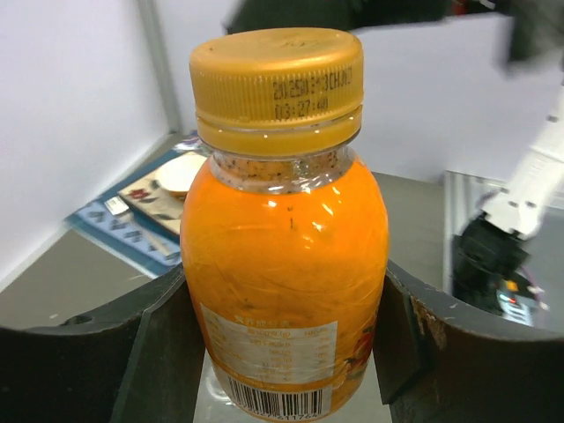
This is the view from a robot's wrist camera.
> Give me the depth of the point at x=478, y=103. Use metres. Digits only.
0.675
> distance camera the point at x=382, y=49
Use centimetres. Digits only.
66.0
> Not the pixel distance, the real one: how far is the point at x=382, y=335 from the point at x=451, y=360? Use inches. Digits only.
2.0
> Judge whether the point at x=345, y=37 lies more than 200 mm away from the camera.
no
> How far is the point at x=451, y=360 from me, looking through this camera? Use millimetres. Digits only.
65
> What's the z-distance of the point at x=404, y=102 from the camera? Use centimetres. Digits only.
71.4
